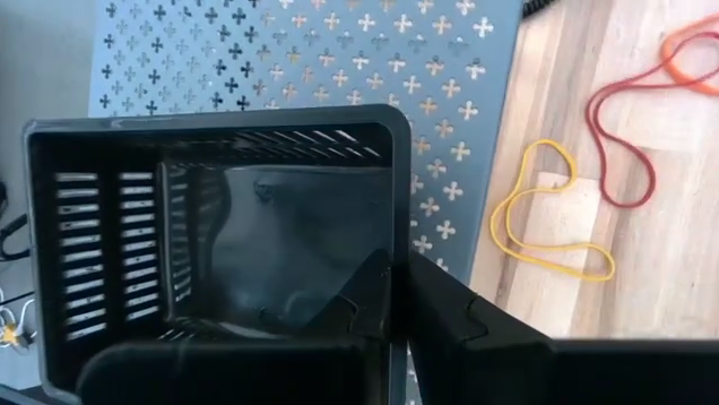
From this vantage point, how far off is the spot at pixel (326, 252)? Measure in inches.
Answer:
6.6 inches
From this vantage point, how far off is the spot at pixel (285, 161)? Measure in inches.
Answer:
6.5 inches
From this vantage point, how far off is the spot at pixel (70, 110)? Measure in inches.
Answer:
63.2 inches
From this vantage point, how far off is the spot at pixel (247, 78)? Measure in inches.
Answer:
6.9 inches
